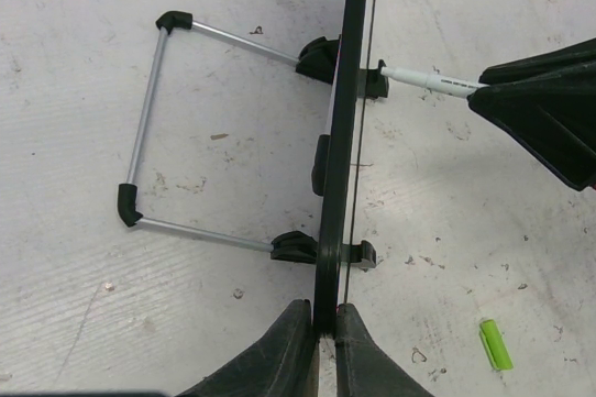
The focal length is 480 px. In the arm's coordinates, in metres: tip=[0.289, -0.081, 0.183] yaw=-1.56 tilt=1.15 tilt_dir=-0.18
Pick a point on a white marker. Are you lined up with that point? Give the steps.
White marker: at (439, 84)
Spot straight below the gripper: (226, 338)
Error right in the image ≈ 0.097 m
Error up in the image ≈ 0.146 m
Image right, in the arm's axes = (cos(yaw), sin(yaw)) = (cos(-1.56), sin(-1.56)) = (0.011, -1.000)
Image up, in the arm's axes = (-sin(yaw), cos(yaw)) = (1.000, 0.011)
Move = error right × image right + error up × image up = 0.097 × (0.011, -1.000) + 0.146 × (1.000, 0.011) = (0.147, -0.095) m
New position = tip + move = (0.289, -0.081) + (0.147, -0.095) = (0.436, -0.176) m
Distance to move = √(0.147² + (-0.095)²) = 0.175 m
Lined up (within 0.02 m)? 0.175 ≥ 0.02, so no
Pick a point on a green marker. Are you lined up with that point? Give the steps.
Green marker: at (490, 339)
Spot straight below the gripper: (226, 338)
Error right in the image ≈ 0.208 m
Error up in the image ≈ 0.006 m
Image right, in the arm's axes = (cos(yaw), sin(yaw)) = (cos(-1.56), sin(-1.56)) = (0.011, -1.000)
Image up, in the arm's axes = (-sin(yaw), cos(yaw)) = (1.000, 0.011)
Move = error right × image right + error up × image up = 0.208 × (0.011, -1.000) + 0.006 × (1.000, 0.011) = (0.008, -0.208) m
New position = tip + move = (0.289, -0.081) + (0.008, -0.208) = (0.297, -0.289) m
Distance to move = √(0.008² + (-0.208)²) = 0.208 m
Lined up (within 0.02 m)? 0.208 ≥ 0.02, so no
